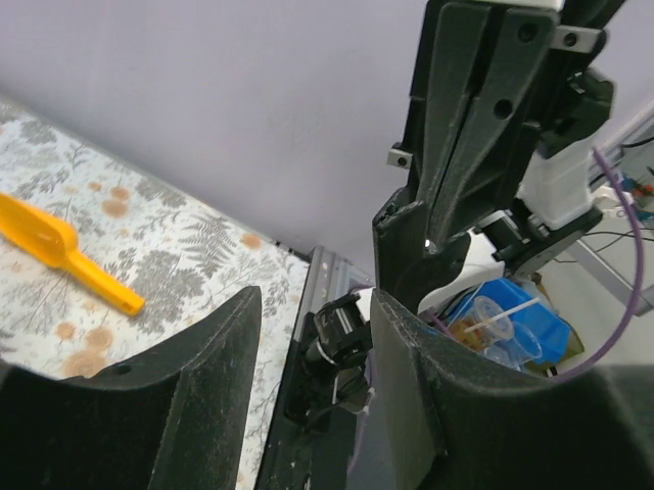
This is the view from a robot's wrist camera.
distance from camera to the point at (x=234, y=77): 66 cm
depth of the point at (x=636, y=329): 213 cm
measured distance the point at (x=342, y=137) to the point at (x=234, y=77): 20 cm
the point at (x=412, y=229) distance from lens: 13 cm
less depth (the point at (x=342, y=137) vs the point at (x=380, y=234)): the point at (x=380, y=234)
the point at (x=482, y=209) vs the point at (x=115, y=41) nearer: the point at (x=482, y=209)
